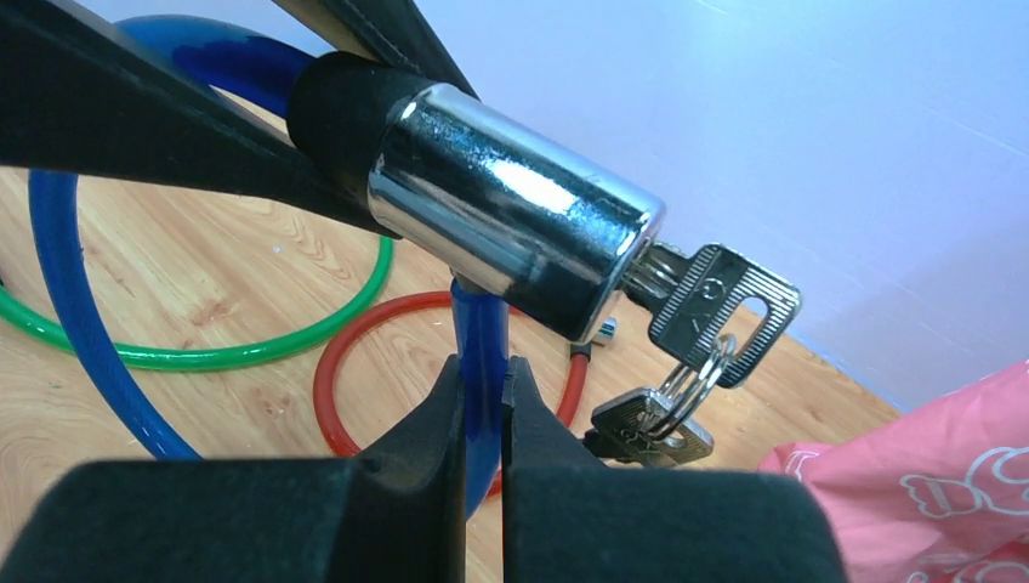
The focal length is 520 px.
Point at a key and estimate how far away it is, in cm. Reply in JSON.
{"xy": [691, 290], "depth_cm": 7.0}
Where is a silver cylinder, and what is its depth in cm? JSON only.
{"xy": [534, 221], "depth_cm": 6.5}
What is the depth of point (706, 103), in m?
0.520
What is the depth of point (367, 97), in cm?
7.3
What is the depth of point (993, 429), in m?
0.222
